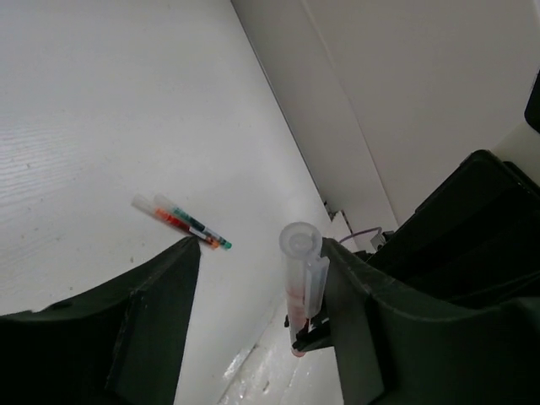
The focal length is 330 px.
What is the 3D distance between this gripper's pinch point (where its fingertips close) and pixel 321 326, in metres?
0.049

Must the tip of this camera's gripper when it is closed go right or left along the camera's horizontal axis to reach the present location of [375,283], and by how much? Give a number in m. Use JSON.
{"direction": "right", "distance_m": 0.034}

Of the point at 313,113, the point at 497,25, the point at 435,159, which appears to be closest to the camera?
the point at 497,25

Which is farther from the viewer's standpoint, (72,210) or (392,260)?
(72,210)

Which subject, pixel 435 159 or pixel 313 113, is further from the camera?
pixel 313 113

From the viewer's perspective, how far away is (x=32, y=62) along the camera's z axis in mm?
340

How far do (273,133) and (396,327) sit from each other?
0.725 m

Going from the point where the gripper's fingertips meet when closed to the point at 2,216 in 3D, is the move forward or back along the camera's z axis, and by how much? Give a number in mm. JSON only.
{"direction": "forward", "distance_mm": 130}

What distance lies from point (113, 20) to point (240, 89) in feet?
0.920

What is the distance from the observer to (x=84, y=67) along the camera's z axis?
0.391m

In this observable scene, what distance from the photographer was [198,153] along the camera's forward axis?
0.517m

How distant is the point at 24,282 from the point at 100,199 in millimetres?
111

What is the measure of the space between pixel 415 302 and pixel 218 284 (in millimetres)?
416

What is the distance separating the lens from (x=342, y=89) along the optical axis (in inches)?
32.79

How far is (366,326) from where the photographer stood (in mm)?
76

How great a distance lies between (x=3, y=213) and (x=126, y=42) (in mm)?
297

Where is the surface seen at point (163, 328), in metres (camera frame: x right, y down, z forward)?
(-0.033, 0.036, 0.099)

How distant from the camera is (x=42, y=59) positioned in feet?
1.151

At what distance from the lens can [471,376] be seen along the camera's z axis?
0.140 ft

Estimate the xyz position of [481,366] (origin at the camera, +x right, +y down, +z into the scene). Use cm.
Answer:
(2.6, 2.0, 4.1)

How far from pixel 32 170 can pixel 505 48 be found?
0.856 meters

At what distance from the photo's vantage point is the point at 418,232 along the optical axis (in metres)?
0.162

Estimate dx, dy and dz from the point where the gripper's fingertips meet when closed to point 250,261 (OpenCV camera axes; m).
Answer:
(-0.031, 0.072, 0.394)

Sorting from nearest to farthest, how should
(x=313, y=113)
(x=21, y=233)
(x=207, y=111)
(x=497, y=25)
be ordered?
(x=21, y=233), (x=207, y=111), (x=497, y=25), (x=313, y=113)

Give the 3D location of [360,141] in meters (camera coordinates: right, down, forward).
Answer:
(0.231, -0.173, 0.863)

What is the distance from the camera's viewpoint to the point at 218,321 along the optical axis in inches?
17.58

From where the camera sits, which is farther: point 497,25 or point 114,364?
point 497,25
